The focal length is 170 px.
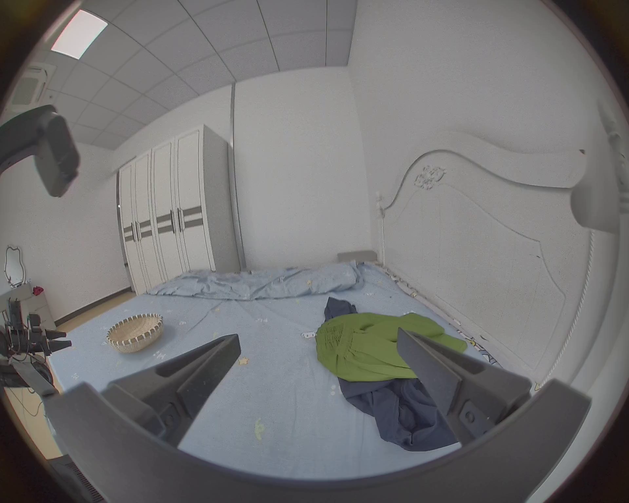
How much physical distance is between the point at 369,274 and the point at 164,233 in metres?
2.02

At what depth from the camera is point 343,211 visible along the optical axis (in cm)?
186.3

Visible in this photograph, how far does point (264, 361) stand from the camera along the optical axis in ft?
1.48

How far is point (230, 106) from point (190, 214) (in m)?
1.53

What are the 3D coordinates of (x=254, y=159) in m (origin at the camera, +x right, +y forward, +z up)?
(-0.698, 1.788, 1.085)

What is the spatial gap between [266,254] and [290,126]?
5.069 ft

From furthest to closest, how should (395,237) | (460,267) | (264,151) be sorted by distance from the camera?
(264,151), (395,237), (460,267)

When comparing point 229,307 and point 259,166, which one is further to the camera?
point 259,166

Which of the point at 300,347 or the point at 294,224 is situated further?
the point at 294,224

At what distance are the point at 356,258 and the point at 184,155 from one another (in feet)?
6.61

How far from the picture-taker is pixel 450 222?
515 millimetres

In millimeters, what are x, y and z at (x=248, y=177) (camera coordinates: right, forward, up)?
(-769, 1830, 878)

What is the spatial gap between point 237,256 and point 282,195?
90.4cm

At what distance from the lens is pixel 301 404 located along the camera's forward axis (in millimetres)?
306

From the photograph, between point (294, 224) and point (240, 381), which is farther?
point (294, 224)

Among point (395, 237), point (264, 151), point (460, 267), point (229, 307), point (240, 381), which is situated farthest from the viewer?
point (264, 151)

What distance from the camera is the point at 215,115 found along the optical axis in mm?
1646

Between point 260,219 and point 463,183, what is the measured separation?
187.1 centimetres

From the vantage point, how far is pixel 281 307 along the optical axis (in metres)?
0.80

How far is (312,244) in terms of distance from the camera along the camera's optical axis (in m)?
1.93

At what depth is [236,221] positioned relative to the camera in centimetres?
189.8

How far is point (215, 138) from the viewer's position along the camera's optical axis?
4.842 feet

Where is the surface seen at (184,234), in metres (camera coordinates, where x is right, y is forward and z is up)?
(-1.289, 1.443, 0.170)
